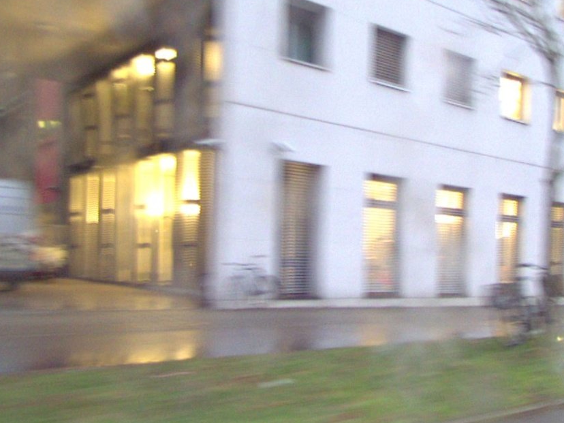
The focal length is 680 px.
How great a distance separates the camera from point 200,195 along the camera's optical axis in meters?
17.7

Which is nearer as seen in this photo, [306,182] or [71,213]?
[306,182]

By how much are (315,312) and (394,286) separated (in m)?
4.39

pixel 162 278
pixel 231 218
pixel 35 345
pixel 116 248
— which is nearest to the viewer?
pixel 35 345

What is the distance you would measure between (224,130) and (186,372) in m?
8.14

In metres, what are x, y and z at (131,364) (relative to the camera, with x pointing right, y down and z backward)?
(-1.53, 1.49, -6.77)

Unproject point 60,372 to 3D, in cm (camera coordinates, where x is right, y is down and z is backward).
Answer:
(-205, 144, -620)

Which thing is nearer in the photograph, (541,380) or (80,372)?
(80,372)

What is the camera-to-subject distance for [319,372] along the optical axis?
6.78m

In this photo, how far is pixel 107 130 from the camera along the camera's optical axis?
23048mm

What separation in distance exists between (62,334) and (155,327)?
4.75ft

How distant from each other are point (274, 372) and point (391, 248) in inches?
424

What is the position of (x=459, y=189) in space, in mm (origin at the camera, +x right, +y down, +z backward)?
(4934, -598, -18821)

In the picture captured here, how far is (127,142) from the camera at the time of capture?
21.4 m

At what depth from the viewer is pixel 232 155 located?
13916 mm

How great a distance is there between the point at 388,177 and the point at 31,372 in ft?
40.1

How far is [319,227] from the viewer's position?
15.6 m

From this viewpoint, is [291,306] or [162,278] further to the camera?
[162,278]

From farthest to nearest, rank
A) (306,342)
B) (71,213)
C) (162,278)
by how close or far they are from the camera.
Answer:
(71,213) > (162,278) > (306,342)

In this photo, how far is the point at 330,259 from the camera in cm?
1541

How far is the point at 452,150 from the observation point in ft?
59.8

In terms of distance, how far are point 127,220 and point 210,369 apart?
48.6 ft

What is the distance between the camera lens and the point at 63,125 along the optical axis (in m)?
25.7
